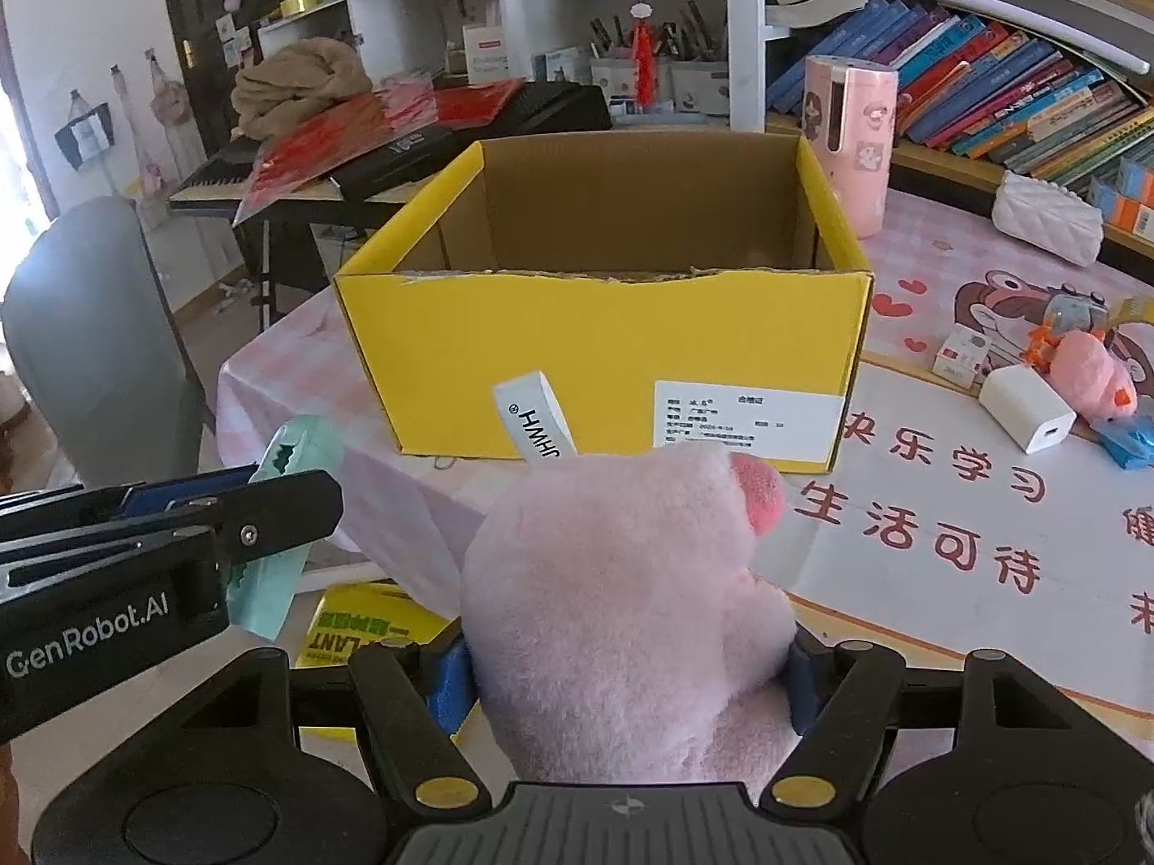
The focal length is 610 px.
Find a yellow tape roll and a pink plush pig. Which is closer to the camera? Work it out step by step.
Yellow tape roll: pixel (1134, 312), depth ≈ 28.4 cm
Pink plush pig: pixel (625, 637), depth ≈ 9.8 cm
Depths: 9.8 < 28.4
Closer: pink plush pig
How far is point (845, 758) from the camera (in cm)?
6.2
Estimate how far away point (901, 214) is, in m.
0.539
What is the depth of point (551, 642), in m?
0.098
